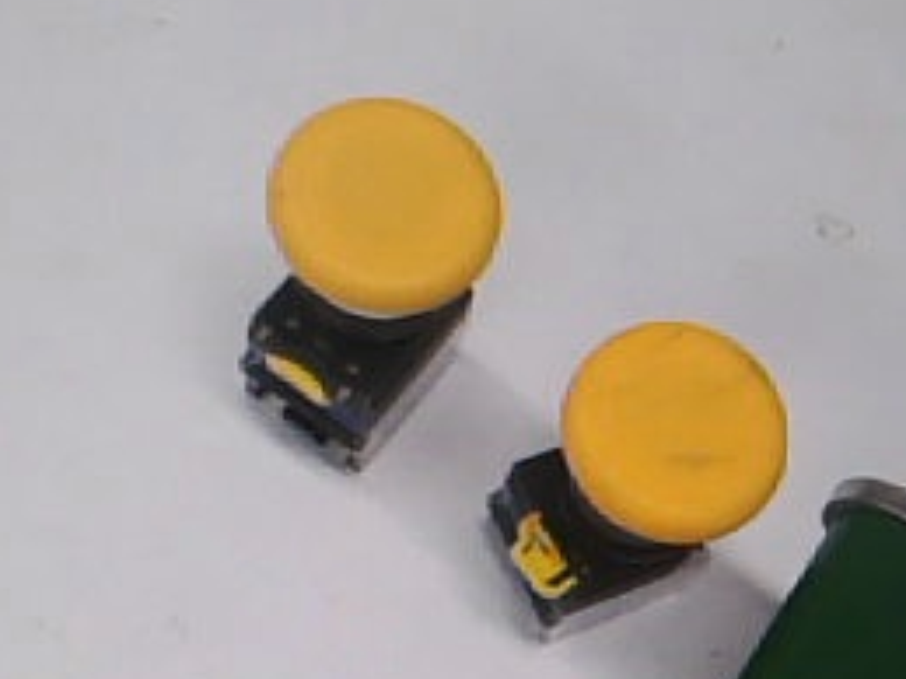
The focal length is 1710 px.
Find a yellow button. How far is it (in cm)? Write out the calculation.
Position in the image: (379, 183)
Edges: (271, 206), (501, 206)
Size in the image = 501 − 271 = 230 px
True size ≈ 3.7 cm
Distance from the camera = focal length × true size ÷ size in the image = 1710 × 3.7 ÷ 230 = 27.5 cm
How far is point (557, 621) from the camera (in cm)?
32.2
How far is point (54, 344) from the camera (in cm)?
33.8
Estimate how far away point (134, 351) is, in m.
0.341
